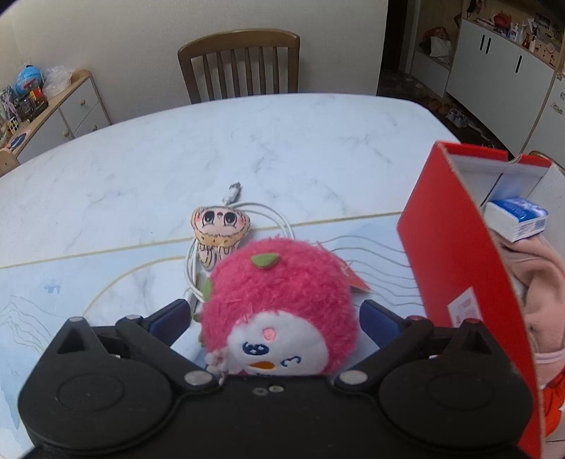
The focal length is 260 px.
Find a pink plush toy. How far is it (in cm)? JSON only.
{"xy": [277, 311], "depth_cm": 11.9}
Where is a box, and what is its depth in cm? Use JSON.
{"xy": [462, 276], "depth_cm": 13.5}
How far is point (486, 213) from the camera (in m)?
0.208
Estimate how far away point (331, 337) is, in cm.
12.7
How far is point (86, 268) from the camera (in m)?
0.227
